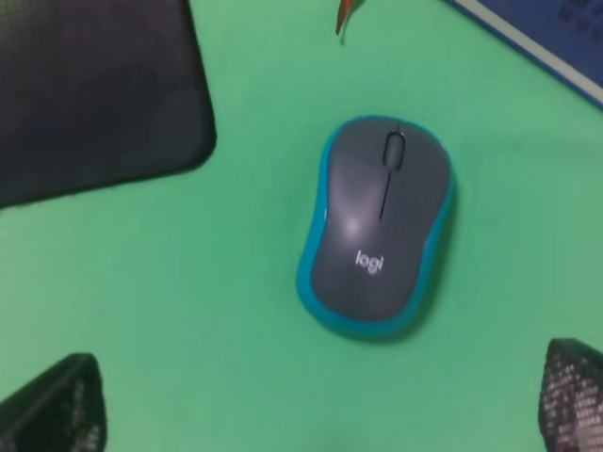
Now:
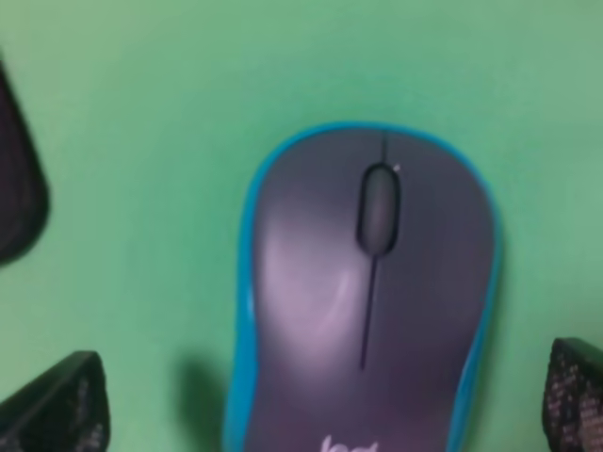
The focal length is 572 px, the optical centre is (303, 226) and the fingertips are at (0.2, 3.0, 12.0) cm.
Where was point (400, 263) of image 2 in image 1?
[403, 177]
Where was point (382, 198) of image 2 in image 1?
[396, 145]
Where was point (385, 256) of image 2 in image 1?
[396, 171]
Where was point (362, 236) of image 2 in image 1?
[385, 161]
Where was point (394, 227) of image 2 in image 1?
[401, 158]
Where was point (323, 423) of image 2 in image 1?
[357, 246]
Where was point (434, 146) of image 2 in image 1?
[422, 129]
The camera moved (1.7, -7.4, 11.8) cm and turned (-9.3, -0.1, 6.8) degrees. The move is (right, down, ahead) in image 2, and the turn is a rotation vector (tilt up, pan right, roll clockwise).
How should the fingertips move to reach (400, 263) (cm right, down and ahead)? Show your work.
In image 1: (403, 177)
Lens distortion: small
Corrected for the turn = (403, 177) rotated by (9.3, 0.1, -6.8) degrees = (395, 69)
Disparity in y = 69 - 263 = -194 px
Pixels from centre = 69 - 226 = -157 px
Depth = (focal length * move down - pixels from centre * move ahead) / disparity = (572 * (-7.4) - (-157) * 11.8) / (-194) = (-4232.8 - (-1852.6)) / (-194) = -2380.2 / (-194) = 12.3 cm
Right of the camera = (x - centre x) * depth / focal length = (400 - 303) * 12.3 / 572 = 2.1 cm
Down from the camera = (y - centre y) * depth / focal length = (263 - 226) * 12.3 / 572 = 0.8 cm
From the fingertips = (right, down, depth) - fingertips = (2.1, 0.8, 12.3) - (0.2, 3.0, 12.0) = (1.9, -2.2, 0.3) cm
Would the fingertips close on that exact spot? no
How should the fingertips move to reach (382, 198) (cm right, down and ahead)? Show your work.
In image 1: (396, 145)
Lens distortion: small
Corrected for the turn = (396, 145) rotated by (9.3, 0.1, -6.8) degrees = (384, 36)
Disparity in y = 36 - 198 = -162 px
Pixels from centre = 36 - 226 = -190 px
Depth = (focal length * move down - pixels from centre * move ahead) / disparity = (572 * (-7.4) - (-190) * 11.8) / (-162) = (-4232.8 - (-2242)) / (-162) = -1990.8 / (-162) = 12.3 cm
Right of the camera = (x - centre x) * depth / focal length = (382 - 303) * 12.3 / 572 = 1.7 cm
Down from the camera = (y - centre y) * depth / focal length = (198 - 226) * 12.3 / 572 = -0.6 cm
From the fingertips = (right, down, depth) - fingertips = (1.7, -0.6, 12.3) - (0.2, 3.0, 12.0) = (1.5, -3.6, 0.3) cm
Would the fingertips close on that exact spot? no
